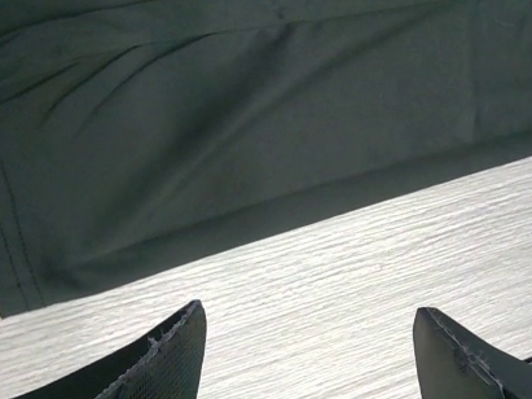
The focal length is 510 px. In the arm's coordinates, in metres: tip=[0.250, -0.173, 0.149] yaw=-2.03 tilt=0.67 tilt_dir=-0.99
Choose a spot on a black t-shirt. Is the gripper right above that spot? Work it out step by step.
Black t-shirt: at (234, 91)
Where the gripper would land: (219, 210)
Offset right in the image ≈ 0.011 m
Offset up in the image ≈ 0.060 m
Image right, in the arm's axes = (cos(yaw), sin(yaw)) = (cos(-2.03), sin(-2.03)) = (-0.443, -0.896)
Image up, in the arm's axes = (-sin(yaw), cos(yaw)) = (0.896, -0.443)
Move = offset right × image right + offset up × image up = 0.011 × (-0.443, -0.896) + 0.060 × (0.896, -0.443) = (0.049, -0.036) m
Goal = tip + move = (0.250, -0.173) + (0.049, -0.036) = (0.299, -0.209) m
Length of the move = √(0.049² + (-0.036)²) = 0.061 m
Lined up (within 0.02 m)? 0.061 ≥ 0.02, so no
